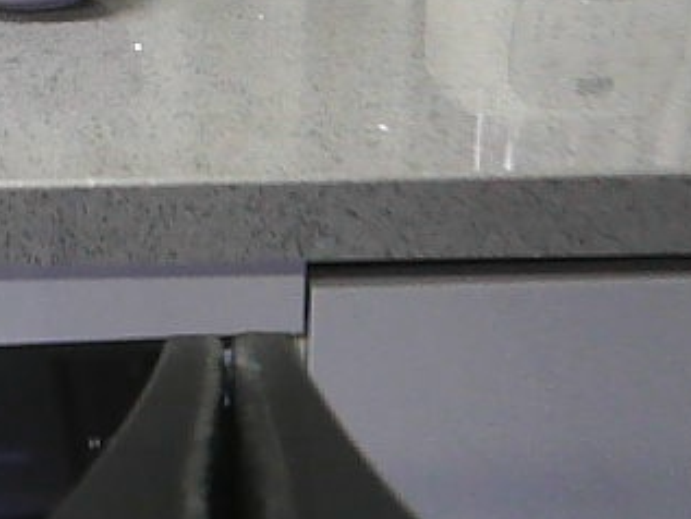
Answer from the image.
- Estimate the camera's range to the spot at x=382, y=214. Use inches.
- 17.8 inches.
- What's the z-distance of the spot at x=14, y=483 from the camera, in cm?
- It's about 51.1 centimetres away.
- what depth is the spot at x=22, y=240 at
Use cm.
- Depth: 43.3 centimetres.
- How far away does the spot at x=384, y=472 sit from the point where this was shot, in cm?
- The camera is 53.5 centimetres from the spot at x=384, y=472.
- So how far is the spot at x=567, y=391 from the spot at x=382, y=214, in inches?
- It's about 5.3 inches.
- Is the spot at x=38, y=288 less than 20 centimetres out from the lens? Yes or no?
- No
